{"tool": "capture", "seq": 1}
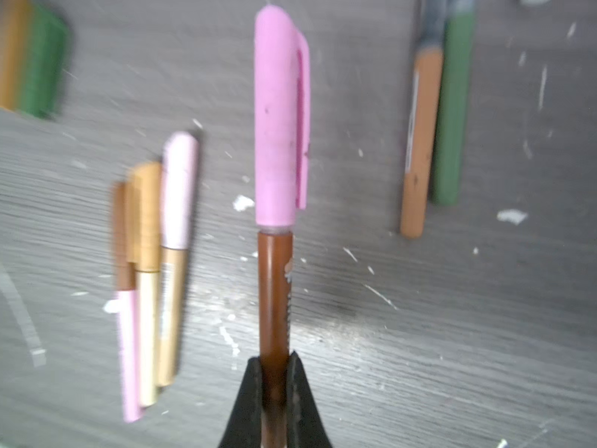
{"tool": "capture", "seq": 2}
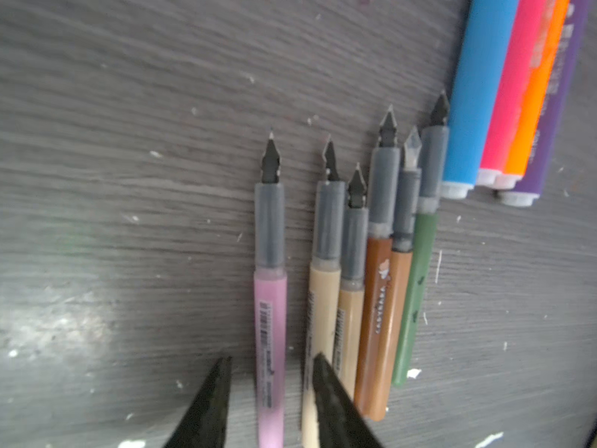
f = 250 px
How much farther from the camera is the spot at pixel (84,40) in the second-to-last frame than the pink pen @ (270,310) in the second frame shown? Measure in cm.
4.9 cm
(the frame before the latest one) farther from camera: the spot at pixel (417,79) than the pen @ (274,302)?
Yes
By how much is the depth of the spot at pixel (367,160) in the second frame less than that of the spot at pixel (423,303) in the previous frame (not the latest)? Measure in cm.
3.3 cm
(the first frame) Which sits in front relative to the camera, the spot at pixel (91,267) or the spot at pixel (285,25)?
The spot at pixel (285,25)
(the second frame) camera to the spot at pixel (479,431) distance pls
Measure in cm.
18.5 cm
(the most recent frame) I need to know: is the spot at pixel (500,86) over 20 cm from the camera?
No
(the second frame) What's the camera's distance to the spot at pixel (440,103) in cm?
11.2 cm
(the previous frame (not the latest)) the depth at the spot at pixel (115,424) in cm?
15.5 cm
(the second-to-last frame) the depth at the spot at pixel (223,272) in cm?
14.3 cm
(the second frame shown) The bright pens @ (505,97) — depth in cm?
11.3 cm
